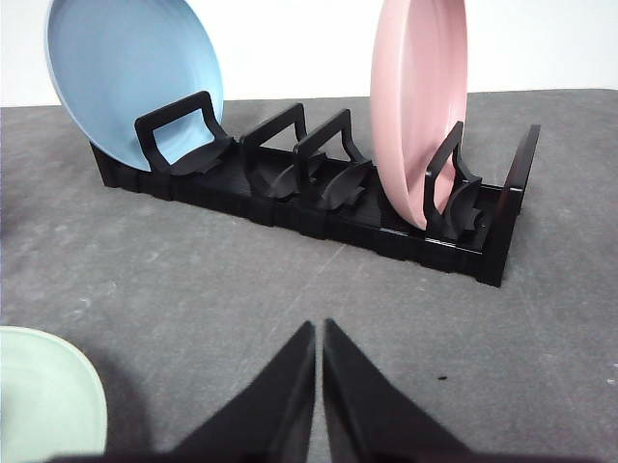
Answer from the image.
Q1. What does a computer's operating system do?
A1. It manages the computer's hardware and lets other programs run on it.

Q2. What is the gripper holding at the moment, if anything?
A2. nothing

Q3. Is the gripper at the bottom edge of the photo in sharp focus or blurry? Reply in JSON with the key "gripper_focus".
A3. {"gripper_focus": "blurry"}

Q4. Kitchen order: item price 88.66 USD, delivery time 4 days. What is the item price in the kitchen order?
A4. 88.66 USD

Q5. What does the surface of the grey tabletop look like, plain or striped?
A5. plain, with a few small specks

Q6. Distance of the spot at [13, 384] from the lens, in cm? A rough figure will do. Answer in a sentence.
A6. I'd say 25 cm.

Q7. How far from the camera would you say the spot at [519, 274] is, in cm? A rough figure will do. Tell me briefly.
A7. About 32 cm from the camera.

